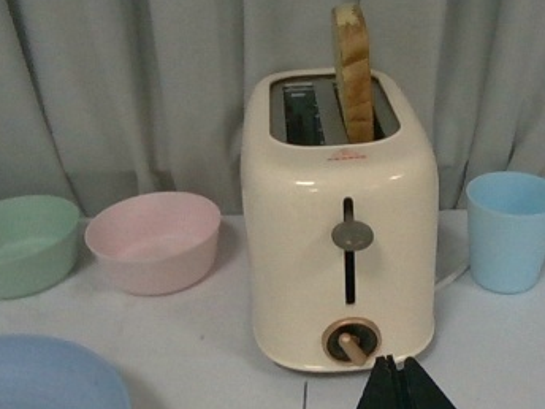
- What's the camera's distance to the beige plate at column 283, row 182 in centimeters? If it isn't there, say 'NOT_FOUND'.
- NOT_FOUND
- Next, the distance between the point at column 168, row 191 and the point at column 414, row 178. [centimeters]
- 31.5 cm
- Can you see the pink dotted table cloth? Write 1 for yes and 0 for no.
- 0
